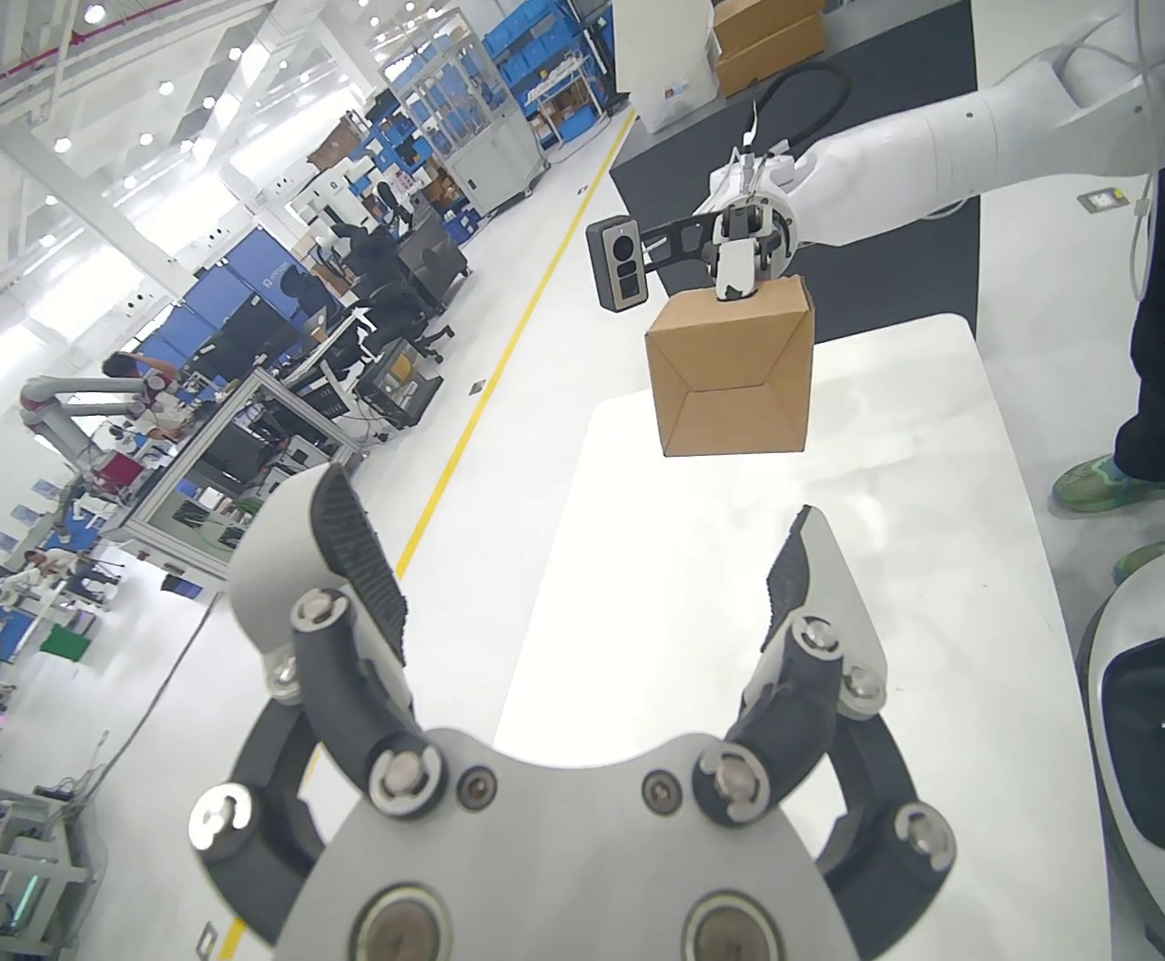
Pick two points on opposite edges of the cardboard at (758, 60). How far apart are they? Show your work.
Actual span ≈ 21.3 cm
Edges: (719, 79), (824, 31)
Span in the image = √((824 − 719)² + (79 − 31)²) = 115 px
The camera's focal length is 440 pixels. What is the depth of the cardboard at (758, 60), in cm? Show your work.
Depth = focal length × actual span / span in the image = 440 × 21.3 / 115 = 81.5 cm
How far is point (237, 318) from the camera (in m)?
2.675
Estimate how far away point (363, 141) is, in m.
6.327
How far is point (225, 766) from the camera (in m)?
2.006
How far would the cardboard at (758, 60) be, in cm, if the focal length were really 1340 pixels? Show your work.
Depth = focal length × actual span / span in the image = 1340 × 21.3 / 115 = 248.2 cm
